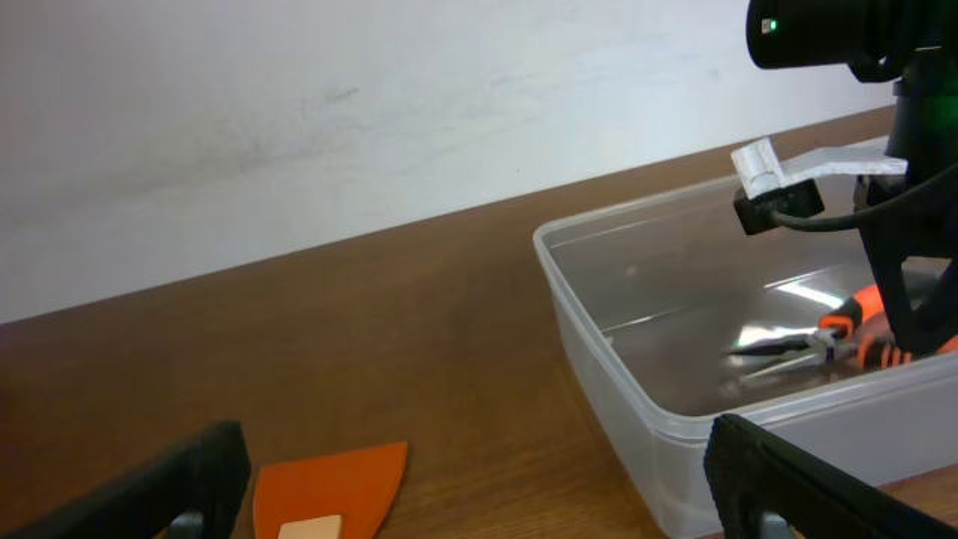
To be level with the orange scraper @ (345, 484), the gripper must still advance 13.3 cm.
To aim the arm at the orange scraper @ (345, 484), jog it 8.1 cm to the left and 17.1 cm down.
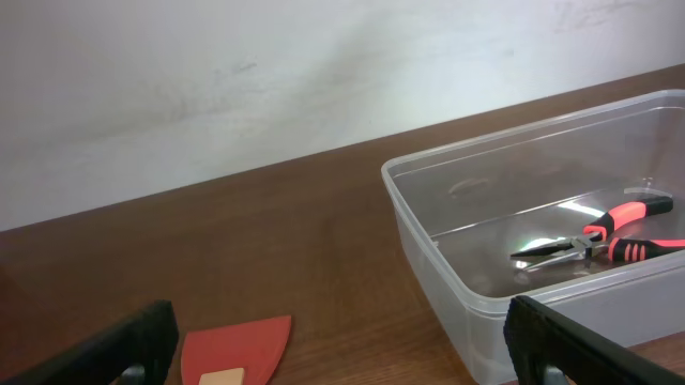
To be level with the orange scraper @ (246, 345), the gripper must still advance 13.3 cm.
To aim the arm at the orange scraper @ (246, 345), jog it 8.1 cm to the left and 17.1 cm down.
